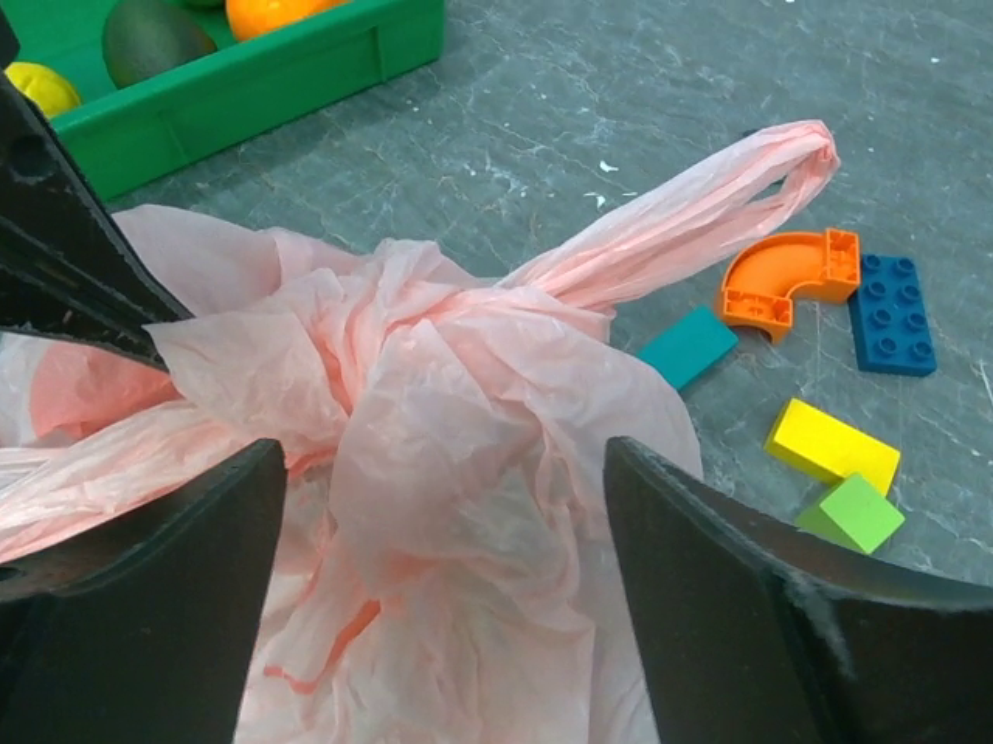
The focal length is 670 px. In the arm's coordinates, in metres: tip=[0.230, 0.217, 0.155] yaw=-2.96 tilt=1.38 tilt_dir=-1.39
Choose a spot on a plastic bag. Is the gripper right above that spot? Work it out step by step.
Plastic bag: at (441, 388)
Spot straight below the gripper: (444, 451)
Gap right in the picture ≈ 0.000 m
Gap up in the picture ≈ 0.011 m
Picture right, in the arm's axes = (cos(yaw), sin(yaw)) = (cos(-2.96), sin(-2.96)) = (-0.984, -0.181)
Picture up, in the arm's axes = (-sin(yaw), cos(yaw)) = (0.181, -0.984)
Move = gap right × picture right + gap up × picture up = 0.000 × (-0.984, -0.181) + 0.011 × (0.181, -0.984) = (0.002, -0.011) m
Goal = tip + move = (0.230, 0.217) + (0.002, -0.011) = (0.232, 0.206) m
Length of the move = √(0.002² + (-0.011)²) = 0.011 m
Lined up (within 0.02 m)? 0.011 < 0.02, so yes
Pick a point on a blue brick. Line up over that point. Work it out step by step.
Blue brick: at (889, 316)
Spot straight below the gripper: (444, 451)
Gap right in the picture ≈ 0.212 m
Gap up in the picture ≈ 0.121 m
Picture right, in the arm's axes = (cos(yaw), sin(yaw)) = (cos(-2.96), sin(-2.96)) = (-0.984, -0.181)
Picture up, in the arm's axes = (-sin(yaw), cos(yaw)) = (0.181, -0.984)
Move = gap right × picture right + gap up × picture up = 0.212 × (-0.984, -0.181) + 0.121 × (0.181, -0.984) = (-0.187, -0.157) m
Goal = tip + move = (0.230, 0.217) + (-0.187, -0.157) = (0.043, 0.060) m
Length of the move = √((-0.187)² + (-0.157)²) = 0.244 m
Lined up before moving (within 0.02 m)? 0.244 ≥ 0.02, so no
